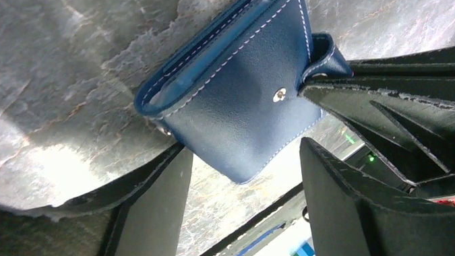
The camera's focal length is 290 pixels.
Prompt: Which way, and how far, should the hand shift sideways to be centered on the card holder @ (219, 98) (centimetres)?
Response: 1.0 centimetres to the left.

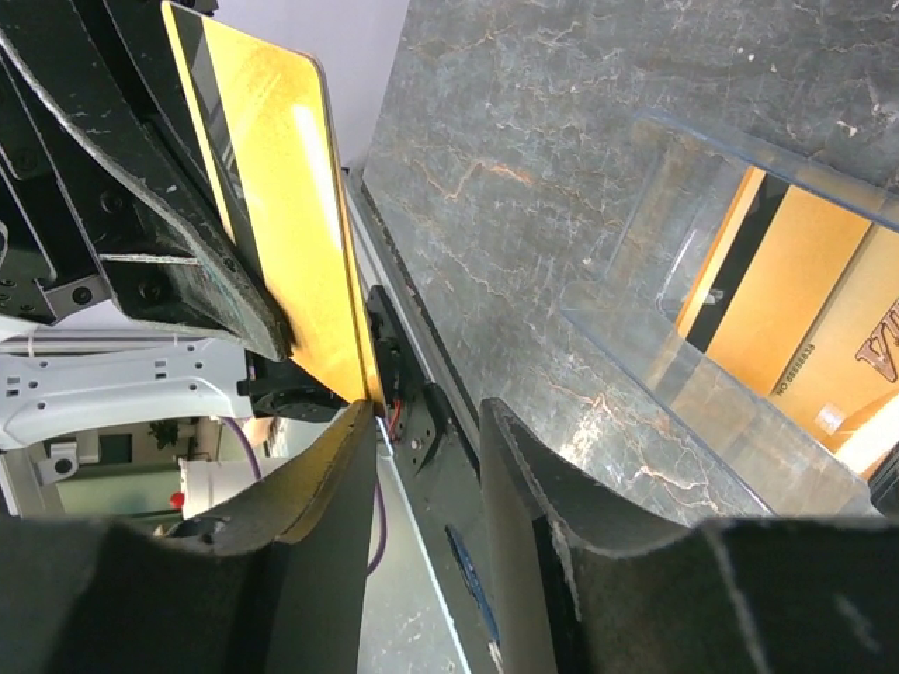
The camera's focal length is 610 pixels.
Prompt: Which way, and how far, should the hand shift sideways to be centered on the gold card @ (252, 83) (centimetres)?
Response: 3.2 centimetres to the left.

